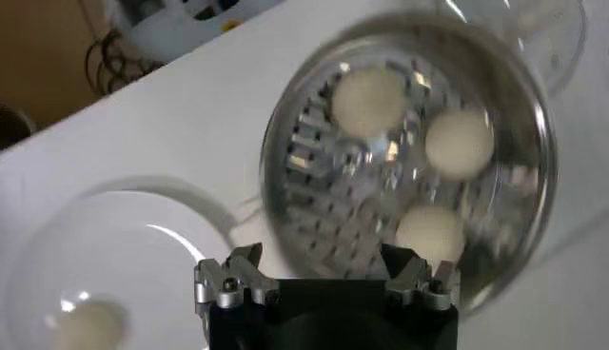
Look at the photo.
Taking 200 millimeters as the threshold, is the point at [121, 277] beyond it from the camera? Yep.
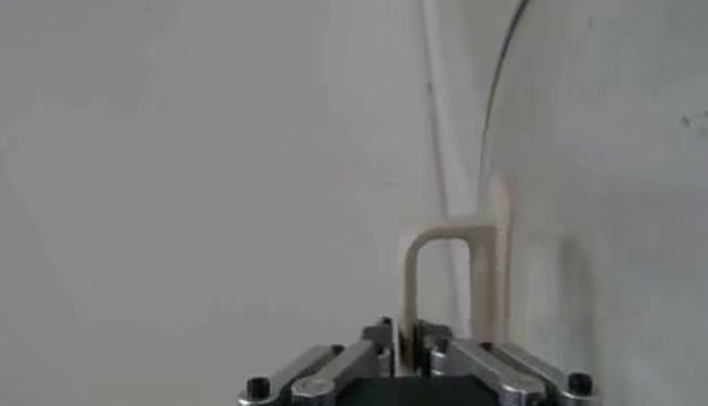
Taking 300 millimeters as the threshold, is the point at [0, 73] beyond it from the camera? Yep.
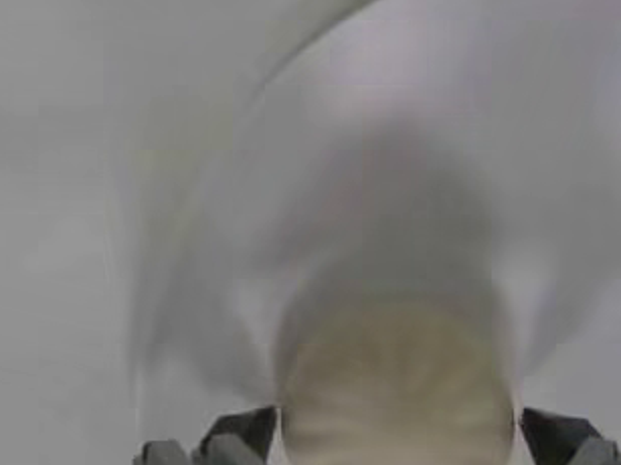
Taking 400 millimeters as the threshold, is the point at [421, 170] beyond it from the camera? Nope.
